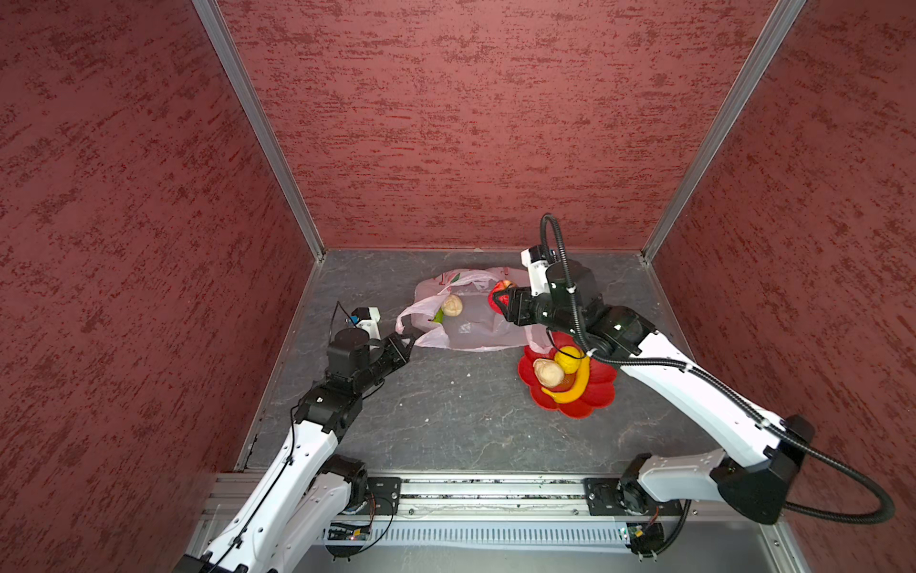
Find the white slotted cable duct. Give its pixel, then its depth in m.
(614, 532), 0.723 m
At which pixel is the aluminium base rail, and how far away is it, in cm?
(420, 496), 76.8 cm
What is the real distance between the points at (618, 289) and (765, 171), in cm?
48.5
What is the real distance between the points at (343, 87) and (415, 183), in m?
0.308
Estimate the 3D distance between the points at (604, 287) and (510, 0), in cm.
82.3
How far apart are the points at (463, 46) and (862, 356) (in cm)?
96.8
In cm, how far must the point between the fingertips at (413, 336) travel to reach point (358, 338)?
20.2
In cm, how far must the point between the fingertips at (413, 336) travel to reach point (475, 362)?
25.6
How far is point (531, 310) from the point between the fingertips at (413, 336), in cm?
29.2
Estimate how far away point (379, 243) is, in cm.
125.3
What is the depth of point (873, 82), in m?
0.581
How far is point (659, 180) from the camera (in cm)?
105.7
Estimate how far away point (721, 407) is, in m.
0.428
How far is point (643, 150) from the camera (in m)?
0.980
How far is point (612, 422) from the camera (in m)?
0.868
